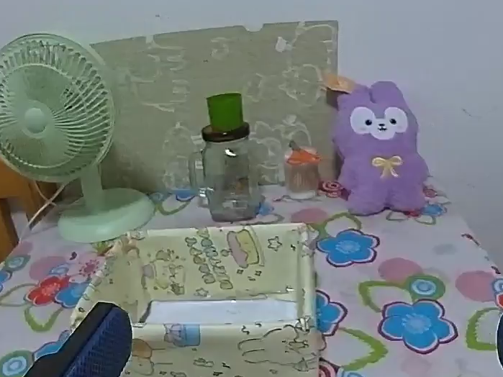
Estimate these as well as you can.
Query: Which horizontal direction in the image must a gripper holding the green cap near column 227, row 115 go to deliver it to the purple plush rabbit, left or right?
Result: Right
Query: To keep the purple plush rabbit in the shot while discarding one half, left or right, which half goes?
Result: Left
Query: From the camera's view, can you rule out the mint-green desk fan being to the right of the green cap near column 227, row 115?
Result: Yes
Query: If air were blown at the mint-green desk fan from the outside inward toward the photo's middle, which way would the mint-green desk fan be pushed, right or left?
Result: Right
